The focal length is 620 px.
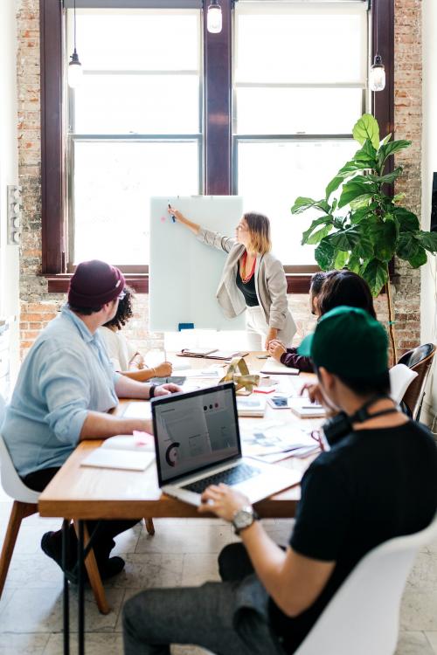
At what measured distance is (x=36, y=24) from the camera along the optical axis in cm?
516

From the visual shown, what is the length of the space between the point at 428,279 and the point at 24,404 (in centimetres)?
378

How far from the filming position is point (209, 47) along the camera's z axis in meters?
5.20

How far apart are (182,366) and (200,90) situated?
2954mm

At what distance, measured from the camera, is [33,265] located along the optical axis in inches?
209

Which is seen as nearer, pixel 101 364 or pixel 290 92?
pixel 101 364

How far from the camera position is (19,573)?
262cm

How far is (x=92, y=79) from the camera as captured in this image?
530 cm

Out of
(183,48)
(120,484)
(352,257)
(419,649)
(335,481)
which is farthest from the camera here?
(183,48)

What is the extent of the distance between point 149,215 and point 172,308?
0.80m

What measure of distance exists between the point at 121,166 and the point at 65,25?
4.04ft

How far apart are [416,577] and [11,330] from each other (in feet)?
12.0

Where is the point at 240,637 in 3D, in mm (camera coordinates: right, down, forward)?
(48, 666, 1328)

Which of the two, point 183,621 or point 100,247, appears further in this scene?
point 100,247

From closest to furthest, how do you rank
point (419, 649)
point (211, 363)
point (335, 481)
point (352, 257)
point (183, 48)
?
point (335, 481)
point (419, 649)
point (211, 363)
point (352, 257)
point (183, 48)

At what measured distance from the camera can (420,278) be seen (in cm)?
528

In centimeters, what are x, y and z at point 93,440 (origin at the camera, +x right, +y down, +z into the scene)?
(-41, 37, 204)

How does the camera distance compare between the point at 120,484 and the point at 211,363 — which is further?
the point at 211,363

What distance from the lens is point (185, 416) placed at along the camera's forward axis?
1.73 m

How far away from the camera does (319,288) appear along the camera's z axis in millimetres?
3092

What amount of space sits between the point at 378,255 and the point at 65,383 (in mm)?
2965

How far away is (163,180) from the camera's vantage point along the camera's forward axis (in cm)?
541

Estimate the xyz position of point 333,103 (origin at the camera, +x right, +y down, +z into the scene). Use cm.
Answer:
(100, -194, 537)
